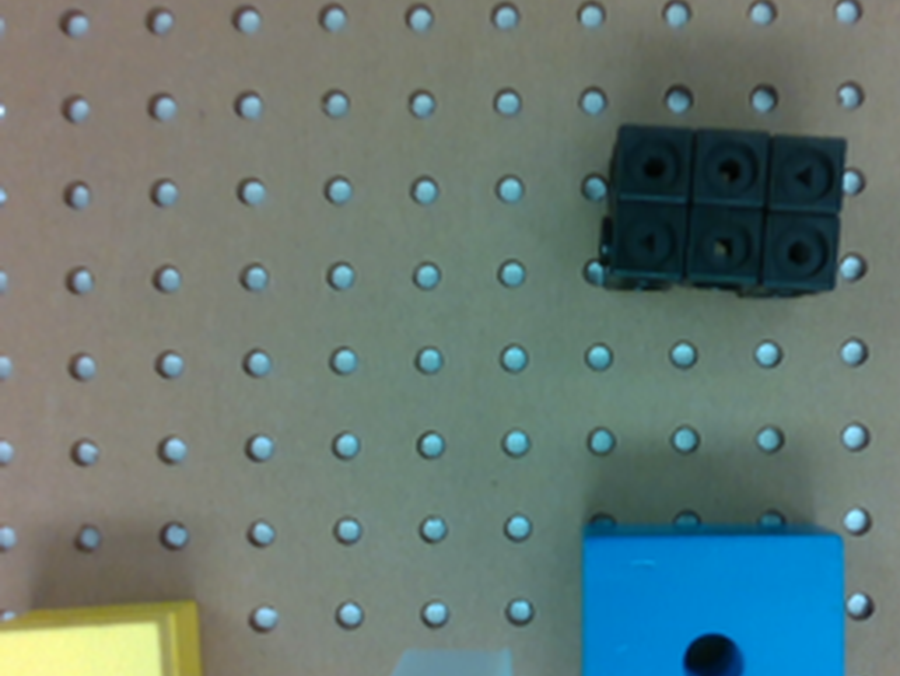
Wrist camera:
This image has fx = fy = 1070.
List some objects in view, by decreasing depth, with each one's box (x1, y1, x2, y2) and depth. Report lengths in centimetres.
black cube block: [686, 203, 763, 294], 28.5 cm
black cube block: [693, 130, 770, 207], 28.4 cm
black cube block: [613, 126, 693, 203], 28.4 cm
black cube block: [763, 210, 840, 294], 28.4 cm
black cube block: [602, 200, 686, 287], 28.2 cm
black cube block: [770, 137, 847, 214], 28.2 cm

